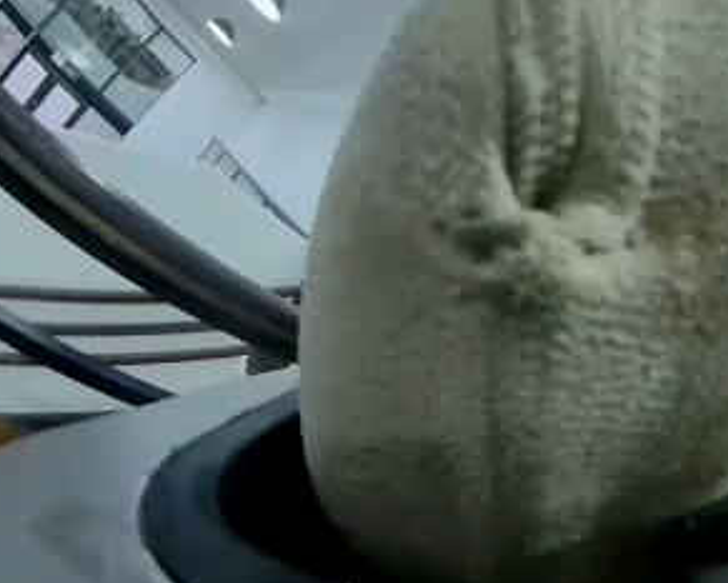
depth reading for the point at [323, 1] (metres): 3.915
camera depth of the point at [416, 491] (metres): 0.074
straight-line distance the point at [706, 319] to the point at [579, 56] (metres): 0.046
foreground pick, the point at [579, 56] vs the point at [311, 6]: point at [579, 56]
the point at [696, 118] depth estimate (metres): 0.036
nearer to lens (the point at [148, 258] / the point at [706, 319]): point at [706, 319]
